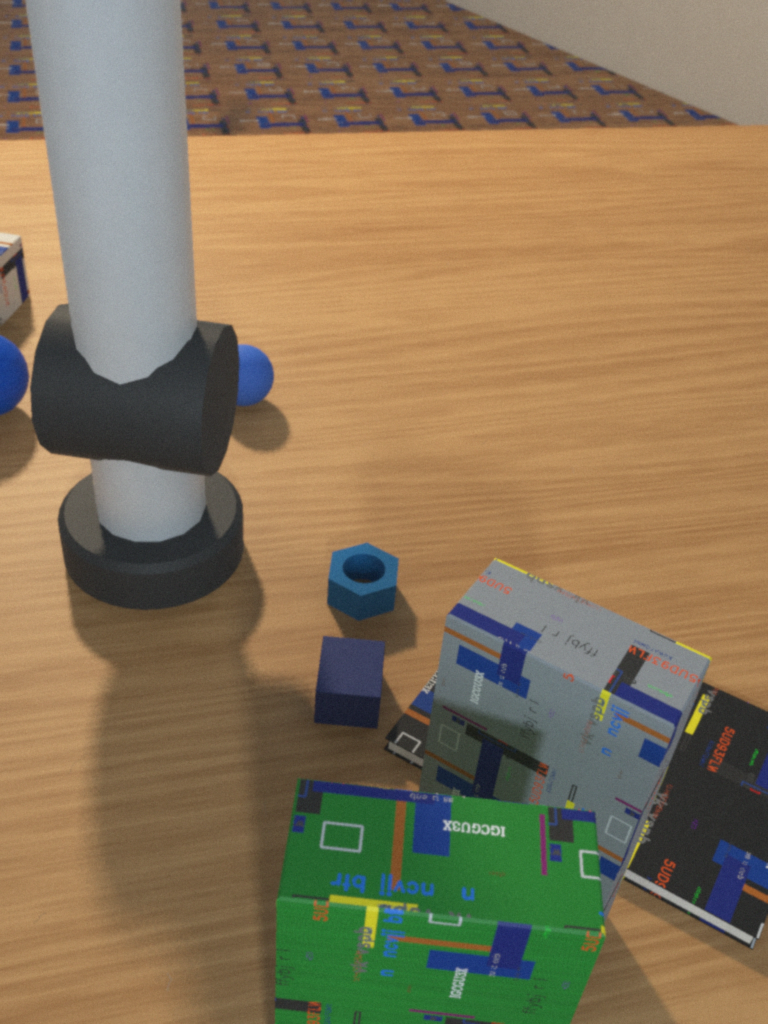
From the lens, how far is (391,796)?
0.309 m

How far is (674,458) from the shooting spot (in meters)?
0.741

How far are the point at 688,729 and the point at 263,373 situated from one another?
0.364 meters

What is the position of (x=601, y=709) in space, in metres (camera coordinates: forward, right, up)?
(0.352, 0.072, -0.065)

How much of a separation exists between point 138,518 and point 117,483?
24mm

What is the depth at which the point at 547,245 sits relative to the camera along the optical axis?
98.2 cm

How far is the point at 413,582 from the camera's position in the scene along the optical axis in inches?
24.67

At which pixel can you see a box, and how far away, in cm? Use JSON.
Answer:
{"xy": [558, 708], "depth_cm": 36.3}

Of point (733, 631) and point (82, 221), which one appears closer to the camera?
point (82, 221)

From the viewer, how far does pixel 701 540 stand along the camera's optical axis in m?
0.675

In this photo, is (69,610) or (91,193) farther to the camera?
(69,610)

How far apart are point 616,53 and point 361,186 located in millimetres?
3288

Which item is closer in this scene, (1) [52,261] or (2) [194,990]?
(2) [194,990]

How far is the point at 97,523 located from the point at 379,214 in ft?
1.727

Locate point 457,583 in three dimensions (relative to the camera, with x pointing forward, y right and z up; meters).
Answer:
(0.629, 0.043, -0.042)

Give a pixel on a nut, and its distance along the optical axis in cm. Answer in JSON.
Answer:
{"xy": [365, 568], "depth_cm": 62.0}

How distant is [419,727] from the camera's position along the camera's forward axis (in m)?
0.533

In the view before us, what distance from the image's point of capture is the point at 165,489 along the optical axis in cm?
56.6

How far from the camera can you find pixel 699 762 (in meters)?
0.529
